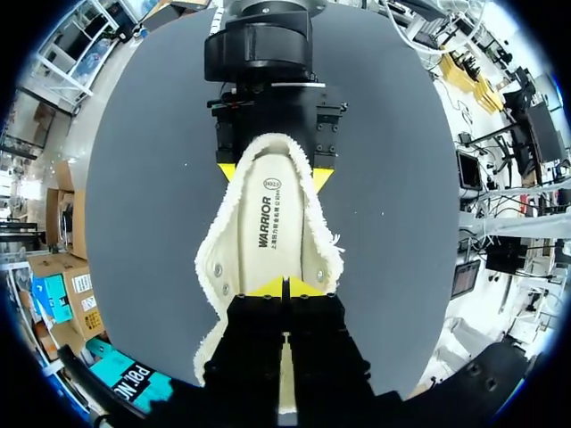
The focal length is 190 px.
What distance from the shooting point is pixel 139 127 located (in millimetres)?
215

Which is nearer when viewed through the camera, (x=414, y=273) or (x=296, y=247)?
(x=296, y=247)

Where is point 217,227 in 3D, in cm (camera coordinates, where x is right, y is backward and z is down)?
(-4.8, -12.3, 1.2)

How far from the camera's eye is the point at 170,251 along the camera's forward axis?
208 millimetres

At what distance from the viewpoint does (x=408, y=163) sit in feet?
0.698

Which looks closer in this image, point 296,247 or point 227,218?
point 227,218

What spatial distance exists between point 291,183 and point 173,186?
0.500 feet

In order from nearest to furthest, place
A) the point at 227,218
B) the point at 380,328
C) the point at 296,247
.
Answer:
the point at 227,218, the point at 296,247, the point at 380,328

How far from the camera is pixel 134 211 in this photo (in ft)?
0.688

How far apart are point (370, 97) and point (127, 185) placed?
38.6cm

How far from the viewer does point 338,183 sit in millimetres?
211

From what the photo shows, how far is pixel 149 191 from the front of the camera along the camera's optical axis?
0.211m

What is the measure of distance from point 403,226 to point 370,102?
17.7 centimetres

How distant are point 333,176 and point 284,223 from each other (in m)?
0.081

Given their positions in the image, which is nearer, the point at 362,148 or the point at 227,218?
the point at 227,218

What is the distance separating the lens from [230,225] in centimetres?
13.8

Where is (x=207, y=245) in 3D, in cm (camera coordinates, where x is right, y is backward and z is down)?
(-5.1, -11.1, 2.3)

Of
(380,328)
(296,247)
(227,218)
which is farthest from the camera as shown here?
(380,328)

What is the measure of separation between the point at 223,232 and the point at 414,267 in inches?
9.54

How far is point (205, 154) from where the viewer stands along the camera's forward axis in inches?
8.35

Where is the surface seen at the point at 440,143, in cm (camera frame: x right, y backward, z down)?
(24.6, -21.5, -10.7)

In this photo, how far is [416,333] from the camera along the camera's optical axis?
203mm

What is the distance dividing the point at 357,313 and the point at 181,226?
0.249m
